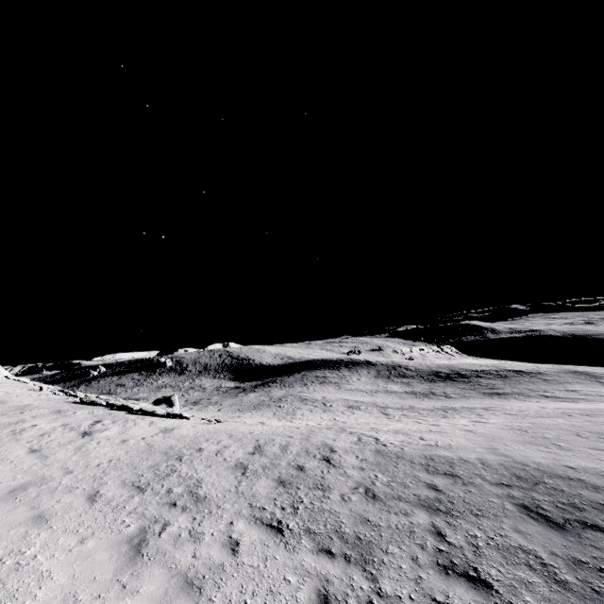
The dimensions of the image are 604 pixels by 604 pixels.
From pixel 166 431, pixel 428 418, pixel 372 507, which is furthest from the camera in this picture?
pixel 428 418

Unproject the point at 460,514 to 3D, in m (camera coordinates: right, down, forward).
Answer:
(3.93, 5.30, 7.52)

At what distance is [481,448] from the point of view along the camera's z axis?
1176 centimetres

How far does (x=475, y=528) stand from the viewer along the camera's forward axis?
23.0ft

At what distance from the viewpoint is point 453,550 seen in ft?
20.8

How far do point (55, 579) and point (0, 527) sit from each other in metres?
2.41

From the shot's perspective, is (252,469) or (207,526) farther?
(252,469)

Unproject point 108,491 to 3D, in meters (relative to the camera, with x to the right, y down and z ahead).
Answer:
(-5.28, 5.15, 8.22)

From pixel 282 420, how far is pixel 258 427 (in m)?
12.9

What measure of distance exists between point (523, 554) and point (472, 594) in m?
1.75

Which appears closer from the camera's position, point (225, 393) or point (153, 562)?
point (153, 562)

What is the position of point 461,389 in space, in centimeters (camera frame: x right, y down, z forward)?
(2600, 1427, 4938)

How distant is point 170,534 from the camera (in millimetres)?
6676

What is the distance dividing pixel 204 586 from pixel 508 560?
5.91 m

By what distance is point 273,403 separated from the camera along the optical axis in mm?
39812

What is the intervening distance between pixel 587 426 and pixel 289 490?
16.7 meters

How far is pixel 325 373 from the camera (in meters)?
72.9

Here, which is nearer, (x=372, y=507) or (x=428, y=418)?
(x=372, y=507)

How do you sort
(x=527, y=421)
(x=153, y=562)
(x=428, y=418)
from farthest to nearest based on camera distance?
(x=428, y=418), (x=527, y=421), (x=153, y=562)

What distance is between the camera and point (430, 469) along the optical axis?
32.5 ft

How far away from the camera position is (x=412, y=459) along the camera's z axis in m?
10.7

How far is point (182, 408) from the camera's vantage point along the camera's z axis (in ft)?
140

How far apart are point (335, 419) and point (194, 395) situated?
51.2m
